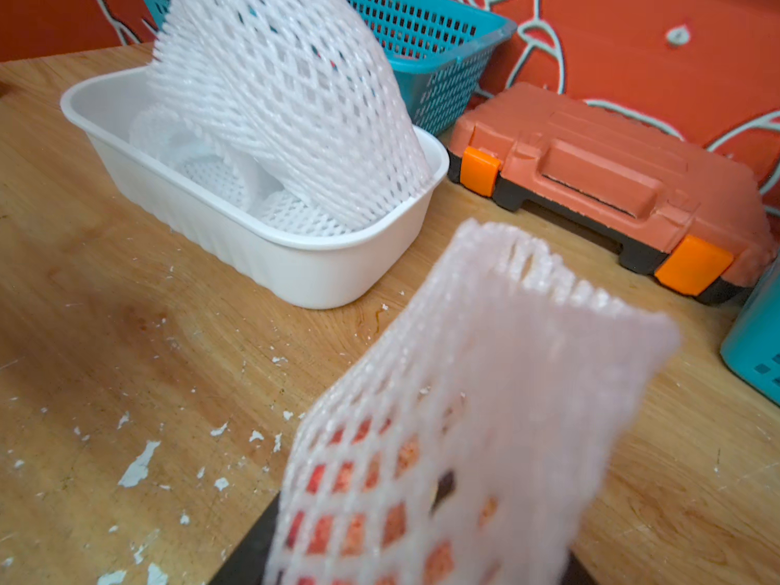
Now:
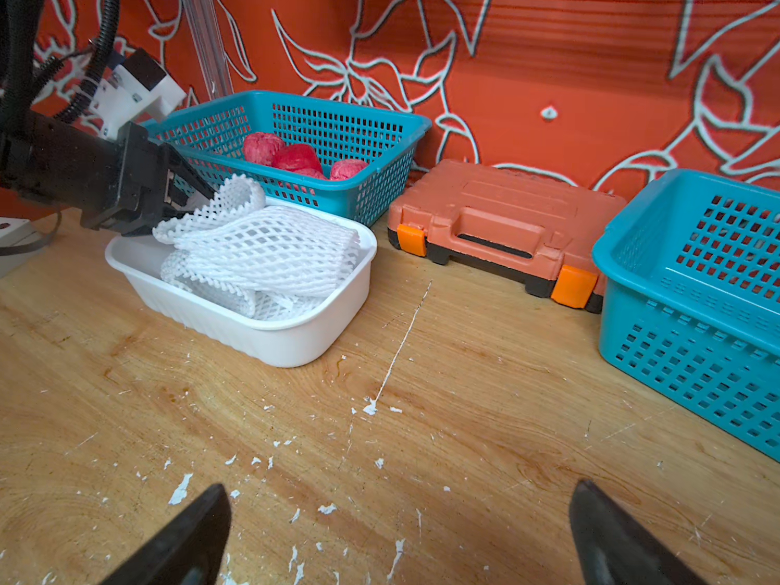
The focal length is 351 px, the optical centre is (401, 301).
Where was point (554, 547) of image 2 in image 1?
out of view
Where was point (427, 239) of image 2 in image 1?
[501, 173]
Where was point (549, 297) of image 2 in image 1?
[650, 274]
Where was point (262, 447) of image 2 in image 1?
[266, 417]
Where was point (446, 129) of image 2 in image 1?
[529, 43]
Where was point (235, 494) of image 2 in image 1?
[221, 484]
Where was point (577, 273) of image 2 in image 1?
[705, 248]
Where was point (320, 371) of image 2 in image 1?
[352, 321]
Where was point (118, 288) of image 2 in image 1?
[84, 165]
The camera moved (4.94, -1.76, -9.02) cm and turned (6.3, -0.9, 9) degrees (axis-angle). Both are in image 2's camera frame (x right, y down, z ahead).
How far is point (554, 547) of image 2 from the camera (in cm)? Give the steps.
In image 1: out of view, so can't triangulate
Depth by eye ~ 22.0 cm
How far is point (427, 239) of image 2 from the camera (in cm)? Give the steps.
In image 1: (501, 173)
Lens distortion: small, but non-square pixels can throw off triangulation
Depth by eye ~ 41.8 cm
